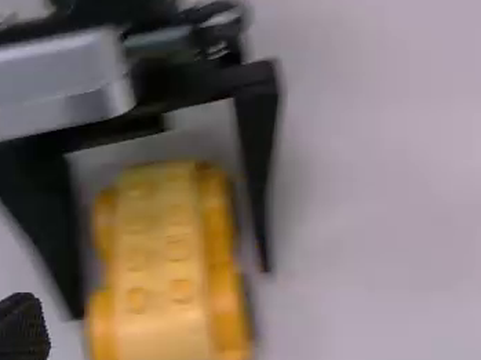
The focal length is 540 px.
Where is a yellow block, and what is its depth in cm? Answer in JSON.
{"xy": [168, 326], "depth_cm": 18.9}
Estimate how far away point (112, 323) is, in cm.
19.3
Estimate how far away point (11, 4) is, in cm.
37.3
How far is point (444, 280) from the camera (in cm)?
23.5
